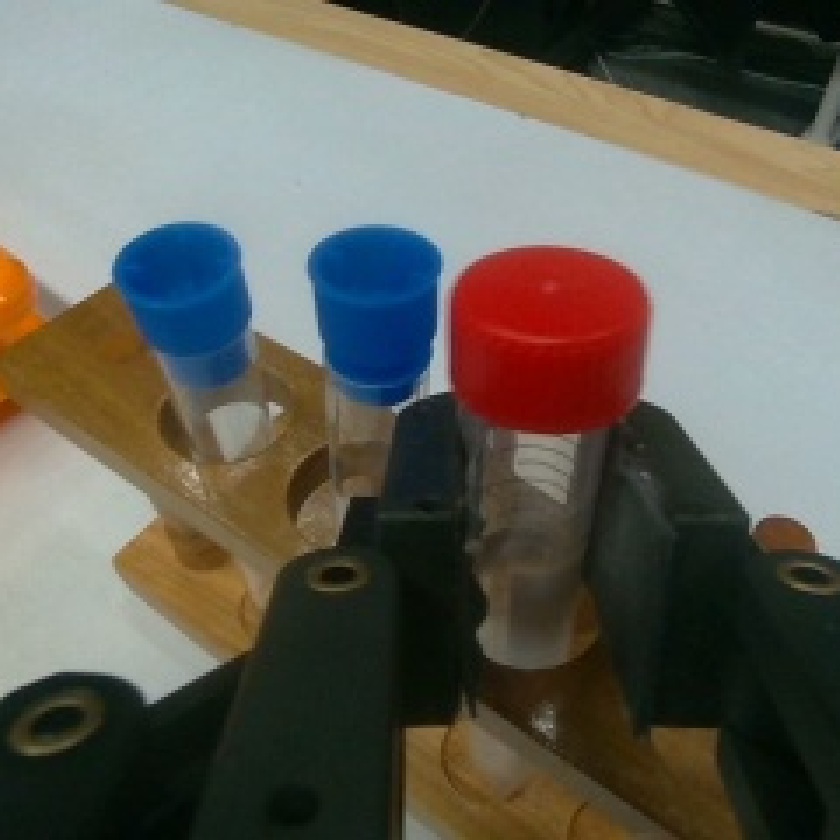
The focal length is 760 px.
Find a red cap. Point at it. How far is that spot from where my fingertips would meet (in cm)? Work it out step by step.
Where the fingertips would meet: pixel (514, 463), depth ≈ 11.2 cm
Red cap: pixel (551, 306), depth ≈ 6.3 cm
Ahead = object depth − fingertip depth = 6.3 − 11.2 = -4.9 cm
Right of the fingertips ≈ -0.1 cm
Down from the fingertips ≈ -1.6 cm
Distance = √(ahead² + right² + down²) = √((-4.9)² + (-0.1)² + (-1.6)²) = 5.2 cm
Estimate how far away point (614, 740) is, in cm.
8.0
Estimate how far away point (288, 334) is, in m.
0.268
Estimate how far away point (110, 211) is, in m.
0.319
